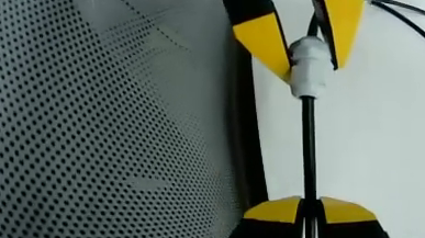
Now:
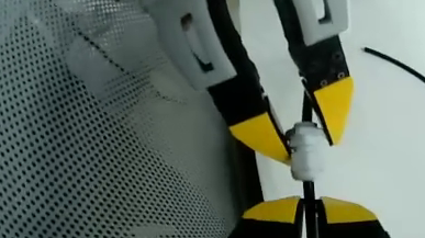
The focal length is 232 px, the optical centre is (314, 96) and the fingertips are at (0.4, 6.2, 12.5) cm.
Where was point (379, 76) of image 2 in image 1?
[386, 30]
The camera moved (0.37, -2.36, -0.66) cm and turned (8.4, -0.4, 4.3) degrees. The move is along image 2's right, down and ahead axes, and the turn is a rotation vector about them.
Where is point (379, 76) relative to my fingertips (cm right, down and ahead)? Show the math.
Same point in image 1: (386, 30)
Lens distortion: too large to triangulate
Estimated depth ≈ 29.5 cm
Right of the camera ≈ 8.5 cm
Down from the camera ≈ -2.7 cm
From the fingertips = (right, down, depth) - fingertips = (8.5, -2.7, 29.5) - (0.4, 6.2, 12.5) = (8.1, -8.9, 17.0) cm
Between the fingers? no
